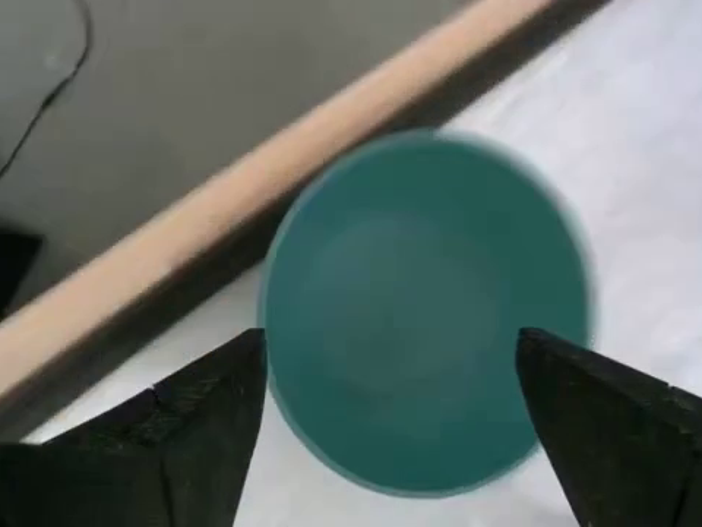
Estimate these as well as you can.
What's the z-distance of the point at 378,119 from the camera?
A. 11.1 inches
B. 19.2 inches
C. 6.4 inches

A.

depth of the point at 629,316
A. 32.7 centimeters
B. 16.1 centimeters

A.

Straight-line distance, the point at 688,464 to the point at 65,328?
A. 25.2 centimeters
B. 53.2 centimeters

A.

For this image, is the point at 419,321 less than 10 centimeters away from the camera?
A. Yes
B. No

B.

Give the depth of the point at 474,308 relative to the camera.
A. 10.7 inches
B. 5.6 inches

A.

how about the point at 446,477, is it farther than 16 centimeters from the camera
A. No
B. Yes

B.

